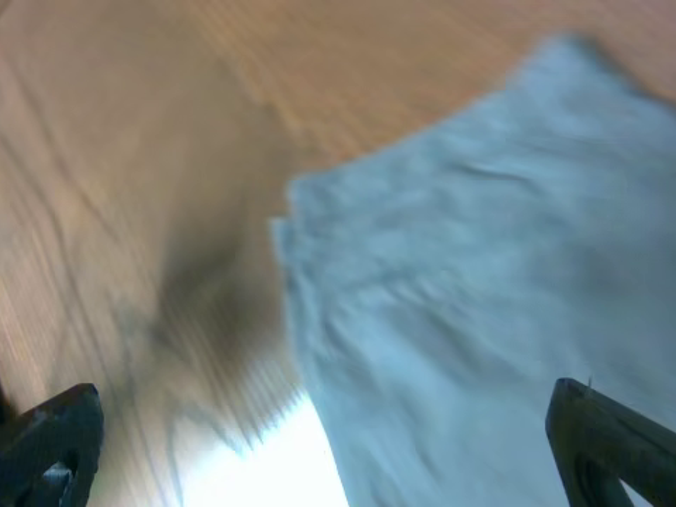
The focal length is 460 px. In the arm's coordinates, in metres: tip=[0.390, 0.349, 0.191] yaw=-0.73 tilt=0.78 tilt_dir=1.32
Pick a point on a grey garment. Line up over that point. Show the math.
Grey garment: at (540, 248)
Spot straight below the gripper: (463, 385)
Offset right in the image ≈ 0.049 m
Offset up in the image ≈ 0.079 m
Image right, in the arm's axes = (cos(yaw), sin(yaw)) = (cos(-0.73), sin(-0.73)) = (0.745, -0.667)
Image up, in the arm's axes = (-sin(yaw), cos(yaw)) = (0.667, 0.745)
Move = offset right × image right + offset up × image up = 0.049 × (0.745, -0.667) + 0.079 × (0.667, 0.745) = (0.089, 0.026) m
Goal = tip + move = (0.390, 0.349) + (0.089, 0.026) = (0.479, 0.375) m
Distance to move = √(0.089² + 0.026²) = 0.093 m
Lined up before moving (within 0.02 m)? 0.093 ≥ 0.02, so no
